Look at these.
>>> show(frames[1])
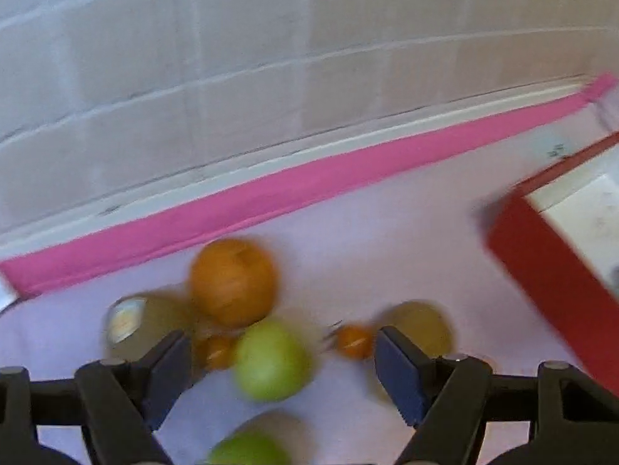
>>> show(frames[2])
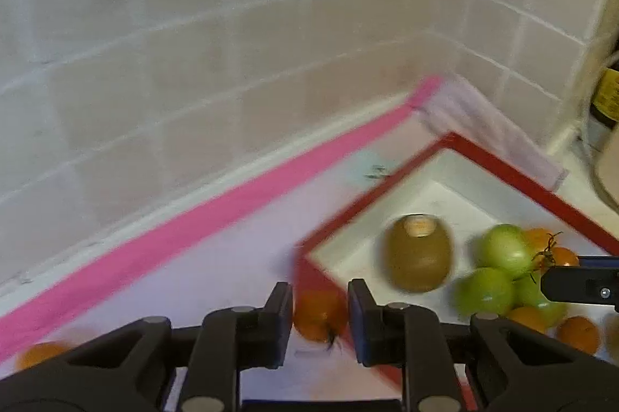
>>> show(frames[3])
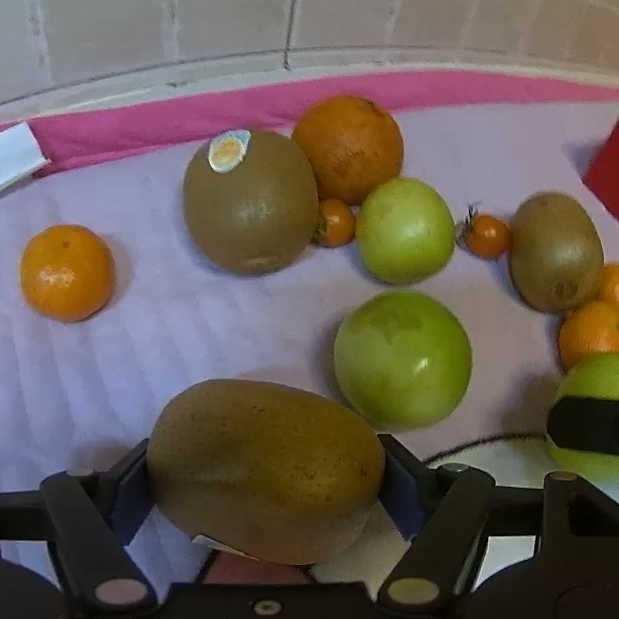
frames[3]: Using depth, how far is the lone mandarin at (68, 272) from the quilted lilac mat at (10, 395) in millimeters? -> 51
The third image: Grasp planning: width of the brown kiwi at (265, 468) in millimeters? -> 61
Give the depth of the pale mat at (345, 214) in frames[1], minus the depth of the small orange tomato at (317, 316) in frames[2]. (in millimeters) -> 223
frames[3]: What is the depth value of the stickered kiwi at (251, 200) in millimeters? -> 195
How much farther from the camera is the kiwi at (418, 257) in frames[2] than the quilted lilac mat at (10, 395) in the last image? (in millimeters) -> 138
